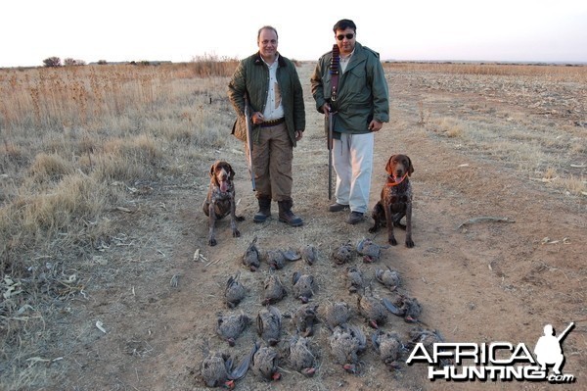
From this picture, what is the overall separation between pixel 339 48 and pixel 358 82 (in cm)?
51

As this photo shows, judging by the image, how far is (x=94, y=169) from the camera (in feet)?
22.7

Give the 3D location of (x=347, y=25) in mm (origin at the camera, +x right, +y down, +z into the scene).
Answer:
(688, -2145, 5031)

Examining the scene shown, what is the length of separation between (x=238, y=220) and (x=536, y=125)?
10.2 m

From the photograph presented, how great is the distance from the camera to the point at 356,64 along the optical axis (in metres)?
5.18

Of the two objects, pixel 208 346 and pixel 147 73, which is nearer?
pixel 208 346

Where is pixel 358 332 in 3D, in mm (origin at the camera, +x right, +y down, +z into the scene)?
(575, 1210, 3506)

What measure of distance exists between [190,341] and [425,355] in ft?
6.67

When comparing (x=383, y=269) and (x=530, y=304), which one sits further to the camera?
(x=383, y=269)

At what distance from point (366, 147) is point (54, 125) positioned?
820cm

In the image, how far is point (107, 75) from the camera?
15523 millimetres

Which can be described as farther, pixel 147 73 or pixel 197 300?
pixel 147 73

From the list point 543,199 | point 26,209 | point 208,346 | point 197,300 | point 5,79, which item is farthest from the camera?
point 5,79

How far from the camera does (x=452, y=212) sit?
6016 mm

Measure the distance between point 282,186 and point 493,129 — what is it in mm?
8167

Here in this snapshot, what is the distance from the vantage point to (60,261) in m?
4.52

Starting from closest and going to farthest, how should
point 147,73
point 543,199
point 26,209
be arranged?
point 26,209
point 543,199
point 147,73

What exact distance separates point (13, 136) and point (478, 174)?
378 inches

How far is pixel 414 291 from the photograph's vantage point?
13.9 ft

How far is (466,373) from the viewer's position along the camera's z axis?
3.12 metres

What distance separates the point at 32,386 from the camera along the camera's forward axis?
305 centimetres

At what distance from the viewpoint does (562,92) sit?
70.7 feet

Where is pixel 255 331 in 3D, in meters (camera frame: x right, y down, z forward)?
(-0.35, 1.27, 3.70)
